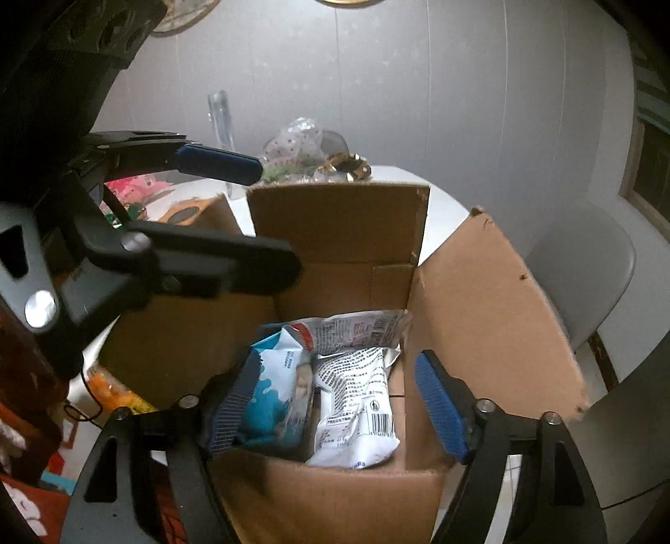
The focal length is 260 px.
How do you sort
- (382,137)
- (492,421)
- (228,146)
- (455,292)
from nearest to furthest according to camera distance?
(492,421)
(455,292)
(228,146)
(382,137)

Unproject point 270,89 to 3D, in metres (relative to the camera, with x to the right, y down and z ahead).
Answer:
(-0.289, -0.882, 0.887)

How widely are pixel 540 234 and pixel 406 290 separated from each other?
1698 millimetres

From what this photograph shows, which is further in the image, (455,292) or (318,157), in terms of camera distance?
(318,157)

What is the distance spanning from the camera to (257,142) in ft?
3.500

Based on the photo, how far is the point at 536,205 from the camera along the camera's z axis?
112.5 centimetres

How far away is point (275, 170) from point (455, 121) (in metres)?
0.922

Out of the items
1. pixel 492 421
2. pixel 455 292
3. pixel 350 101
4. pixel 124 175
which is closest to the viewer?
pixel 492 421

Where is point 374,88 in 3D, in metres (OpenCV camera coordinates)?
(0.175, -0.856, 0.871)

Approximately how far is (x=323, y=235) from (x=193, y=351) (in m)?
0.109

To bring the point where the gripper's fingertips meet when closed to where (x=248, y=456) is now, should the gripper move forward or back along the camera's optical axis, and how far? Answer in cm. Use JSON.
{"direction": "back", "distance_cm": 2.2}

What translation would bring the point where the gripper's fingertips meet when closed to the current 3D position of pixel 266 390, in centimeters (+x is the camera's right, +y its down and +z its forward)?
(-4.0, 2.5, 0.9)

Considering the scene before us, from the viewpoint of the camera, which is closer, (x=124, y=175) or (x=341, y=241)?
(x=124, y=175)

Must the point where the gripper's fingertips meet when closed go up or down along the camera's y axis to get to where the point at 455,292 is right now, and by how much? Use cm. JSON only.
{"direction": "up", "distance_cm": 3.2}

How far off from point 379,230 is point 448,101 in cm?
116.5

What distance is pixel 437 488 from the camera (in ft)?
0.294

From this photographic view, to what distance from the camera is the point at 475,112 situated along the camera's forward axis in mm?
865

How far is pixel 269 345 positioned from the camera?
0.159m

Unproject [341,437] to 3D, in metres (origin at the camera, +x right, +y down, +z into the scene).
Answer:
(0.005, 0.105, 0.155)

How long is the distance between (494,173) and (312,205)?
1.350 metres

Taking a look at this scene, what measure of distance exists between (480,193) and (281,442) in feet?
4.692

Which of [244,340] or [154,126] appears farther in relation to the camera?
[154,126]

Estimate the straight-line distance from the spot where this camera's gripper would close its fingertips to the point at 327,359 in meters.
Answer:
0.072

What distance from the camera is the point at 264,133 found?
1.037 metres

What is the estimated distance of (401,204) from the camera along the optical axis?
146mm

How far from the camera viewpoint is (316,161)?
0.582 meters

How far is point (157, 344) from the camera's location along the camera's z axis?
0.095 m
